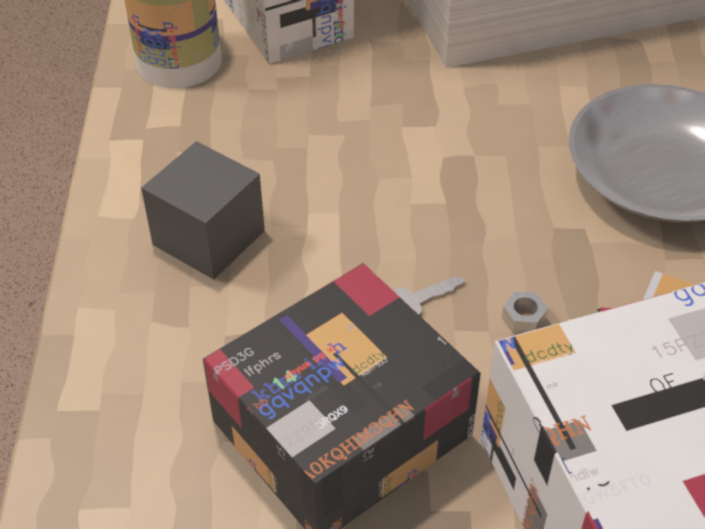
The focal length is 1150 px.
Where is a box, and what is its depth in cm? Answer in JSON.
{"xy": [342, 398], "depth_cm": 49.0}
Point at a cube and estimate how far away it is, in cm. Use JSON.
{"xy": [204, 209], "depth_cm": 57.5}
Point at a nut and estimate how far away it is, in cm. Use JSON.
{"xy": [524, 304], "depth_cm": 58.3}
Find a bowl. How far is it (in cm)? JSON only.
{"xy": [645, 150], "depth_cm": 65.9}
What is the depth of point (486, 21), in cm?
69.7
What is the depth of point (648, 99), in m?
0.670
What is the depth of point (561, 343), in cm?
41.4
